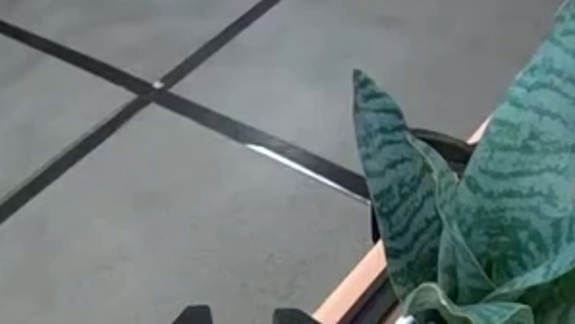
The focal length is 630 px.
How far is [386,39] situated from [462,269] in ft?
6.930

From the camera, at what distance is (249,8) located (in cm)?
261.9

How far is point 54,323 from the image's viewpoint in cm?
155.7

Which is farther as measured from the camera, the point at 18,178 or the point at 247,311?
the point at 18,178

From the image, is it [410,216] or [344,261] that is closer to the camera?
[410,216]

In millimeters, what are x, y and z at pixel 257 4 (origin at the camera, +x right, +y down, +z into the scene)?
(-133, -635, 2639)

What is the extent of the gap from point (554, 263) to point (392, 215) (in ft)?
0.255

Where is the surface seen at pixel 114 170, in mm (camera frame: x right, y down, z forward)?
(-562, 27, 1986)

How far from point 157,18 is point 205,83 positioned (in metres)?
0.582

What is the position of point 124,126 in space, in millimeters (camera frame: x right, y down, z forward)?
(-572, -125, 2156)

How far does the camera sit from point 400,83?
213.6 cm

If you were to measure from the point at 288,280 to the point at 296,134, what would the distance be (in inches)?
22.58

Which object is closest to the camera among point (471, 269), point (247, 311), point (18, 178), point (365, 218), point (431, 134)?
point (471, 269)

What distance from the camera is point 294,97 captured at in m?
2.159

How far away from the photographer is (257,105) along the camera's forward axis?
2148 millimetres

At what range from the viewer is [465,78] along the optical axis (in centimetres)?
210.8

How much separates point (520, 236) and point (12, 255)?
1731 millimetres

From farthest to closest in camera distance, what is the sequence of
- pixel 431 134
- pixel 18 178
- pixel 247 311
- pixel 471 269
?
pixel 18 178 > pixel 247 311 > pixel 431 134 > pixel 471 269

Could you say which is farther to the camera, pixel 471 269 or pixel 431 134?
pixel 431 134

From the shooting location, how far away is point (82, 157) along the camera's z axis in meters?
2.057

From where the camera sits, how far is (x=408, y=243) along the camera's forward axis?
1.049 feet

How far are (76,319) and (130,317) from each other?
0.498 feet

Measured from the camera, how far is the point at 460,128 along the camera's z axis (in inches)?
76.37
